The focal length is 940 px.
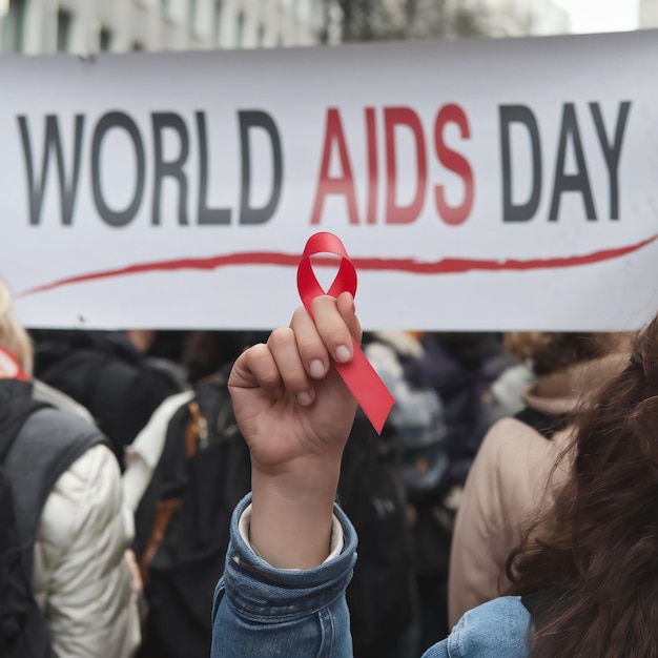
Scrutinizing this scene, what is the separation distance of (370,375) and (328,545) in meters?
0.22

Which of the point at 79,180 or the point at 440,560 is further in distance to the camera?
the point at 440,560

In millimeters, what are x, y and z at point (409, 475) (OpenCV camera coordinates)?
(313, 571, 3670)

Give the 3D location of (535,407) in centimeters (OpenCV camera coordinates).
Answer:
(46, 17, 210)

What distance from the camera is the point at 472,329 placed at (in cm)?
204

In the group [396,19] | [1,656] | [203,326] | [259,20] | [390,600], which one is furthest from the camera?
[259,20]

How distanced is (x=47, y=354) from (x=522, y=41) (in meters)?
2.44

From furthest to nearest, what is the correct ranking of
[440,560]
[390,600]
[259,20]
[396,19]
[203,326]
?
[259,20]
[396,19]
[440,560]
[390,600]
[203,326]

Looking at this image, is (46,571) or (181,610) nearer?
(46,571)

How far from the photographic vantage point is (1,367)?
2025 mm

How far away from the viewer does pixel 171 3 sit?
89.9 ft

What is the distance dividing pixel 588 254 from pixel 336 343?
45.4 inches

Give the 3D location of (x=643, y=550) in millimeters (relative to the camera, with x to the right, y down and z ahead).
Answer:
(339, 238, 1014)

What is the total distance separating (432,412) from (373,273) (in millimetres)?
1707

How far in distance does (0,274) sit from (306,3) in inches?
1618

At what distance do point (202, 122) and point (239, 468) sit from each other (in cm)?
90

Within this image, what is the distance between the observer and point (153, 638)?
262 centimetres

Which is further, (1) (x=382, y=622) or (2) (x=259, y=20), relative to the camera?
(2) (x=259, y=20)

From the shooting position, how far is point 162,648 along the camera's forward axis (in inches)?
102

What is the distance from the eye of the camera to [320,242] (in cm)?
108

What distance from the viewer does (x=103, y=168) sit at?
2250 millimetres

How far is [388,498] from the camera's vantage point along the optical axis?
2756mm

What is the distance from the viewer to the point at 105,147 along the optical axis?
7.38 feet
